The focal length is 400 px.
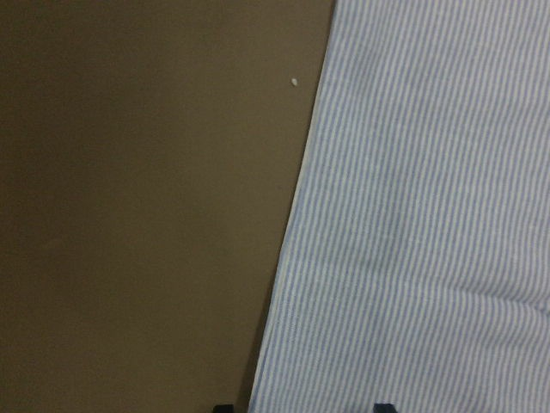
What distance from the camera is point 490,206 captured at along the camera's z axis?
154 millimetres

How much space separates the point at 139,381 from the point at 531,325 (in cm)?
15.2

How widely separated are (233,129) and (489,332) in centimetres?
12.5

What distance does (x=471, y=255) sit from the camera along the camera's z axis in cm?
15.2

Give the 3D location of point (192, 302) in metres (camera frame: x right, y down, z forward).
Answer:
(-0.032, 0.036, 0.154)

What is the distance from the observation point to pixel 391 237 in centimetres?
15.3

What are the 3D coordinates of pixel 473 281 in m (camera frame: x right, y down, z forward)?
(0.076, 0.028, 0.154)

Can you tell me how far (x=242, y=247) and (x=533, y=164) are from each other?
117 millimetres

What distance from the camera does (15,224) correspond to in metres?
0.153

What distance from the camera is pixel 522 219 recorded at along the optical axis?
154 millimetres

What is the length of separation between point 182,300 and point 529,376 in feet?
0.450

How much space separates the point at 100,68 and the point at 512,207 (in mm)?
168

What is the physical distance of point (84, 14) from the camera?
154mm

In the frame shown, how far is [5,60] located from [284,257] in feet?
0.432

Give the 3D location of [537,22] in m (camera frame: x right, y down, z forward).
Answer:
(0.102, -0.072, 0.154)

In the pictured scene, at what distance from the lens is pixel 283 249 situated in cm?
15.4

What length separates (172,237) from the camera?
154mm

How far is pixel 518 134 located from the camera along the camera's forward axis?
15.5cm
